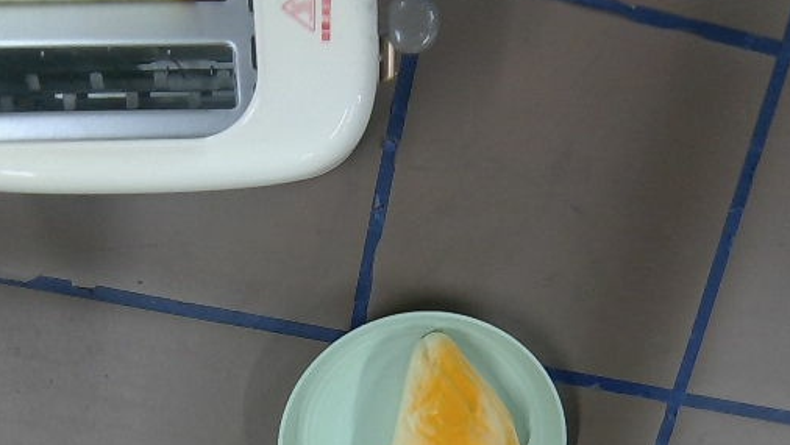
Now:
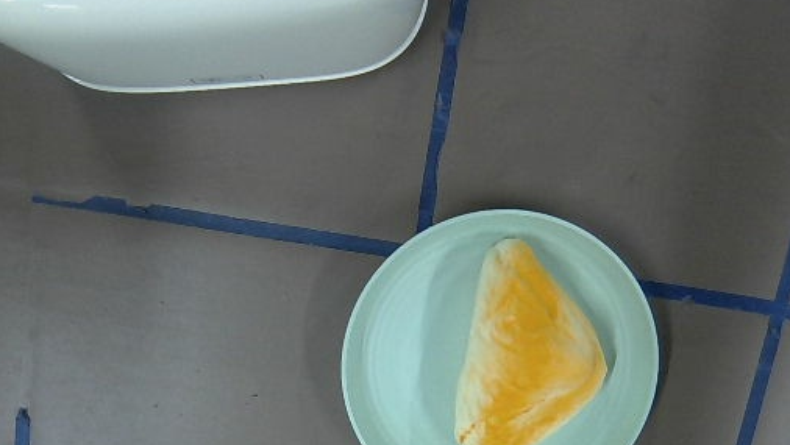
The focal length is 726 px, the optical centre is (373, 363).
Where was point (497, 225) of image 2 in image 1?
[425, 321]
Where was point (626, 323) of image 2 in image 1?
[539, 411]
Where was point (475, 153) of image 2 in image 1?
[408, 251]
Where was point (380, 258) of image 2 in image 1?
[316, 343]
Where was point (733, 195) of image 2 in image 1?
[640, 297]
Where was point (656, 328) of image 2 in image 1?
[566, 411]
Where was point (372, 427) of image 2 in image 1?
out of view
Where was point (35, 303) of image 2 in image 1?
out of view
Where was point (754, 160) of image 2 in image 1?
[661, 266]
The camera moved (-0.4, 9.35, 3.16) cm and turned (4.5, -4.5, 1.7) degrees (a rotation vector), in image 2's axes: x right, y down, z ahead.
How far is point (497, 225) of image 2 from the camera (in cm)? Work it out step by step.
In image 1: (425, 321)
Lens distortion: small
Corrected for the turn = (425, 321) rotated by (-4.5, 4.5, -1.7) degrees = (482, 376)
Disparity in y = 376 - 225 = 151 px
Pixels from centre = 376 - 363 = 13 px
Depth = (focal length * move down - pixels from centre * move ahead) / disparity = (726 * 9.35 - 13 * 3.16) / 151 = (6788.1 - 41.08) / 151 = 6747.02 / 151 = 44.7 cm
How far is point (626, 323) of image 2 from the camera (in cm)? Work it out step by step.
In image 1: (539, 411)
Lens distortion: small
Corrected for the turn = (539, 411) rotated by (-4.5, 4.5, -1.7) degrees = (604, 464)
Disparity in y = 464 - 323 = 141 px
Pixels from centre = 464 - 363 = 101 px
Depth = (focal length * move down - pixels from centre * move ahead) / disparity = (726 * 9.35 - 101 * 3.16) / 141 = (6788.1 - 319.16) / 141 = 6468.94 / 141 = 45.9 cm
